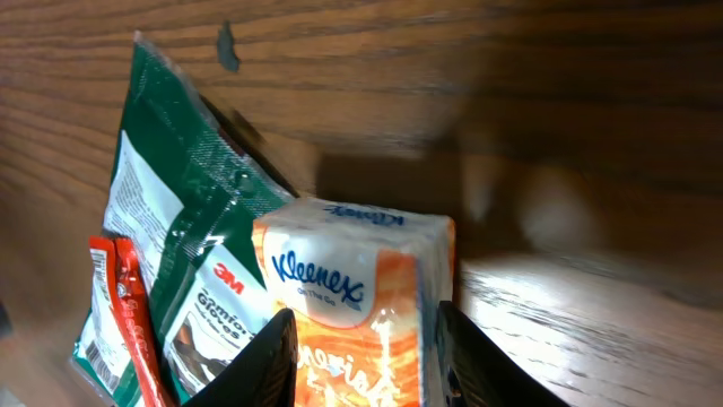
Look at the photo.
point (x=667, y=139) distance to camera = 74 millimeters.
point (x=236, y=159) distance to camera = 132 millimeters.
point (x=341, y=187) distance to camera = 120 millimeters.
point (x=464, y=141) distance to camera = 95 millimeters.
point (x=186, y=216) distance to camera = 152 millimeters.
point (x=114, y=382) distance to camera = 265 millimeters.
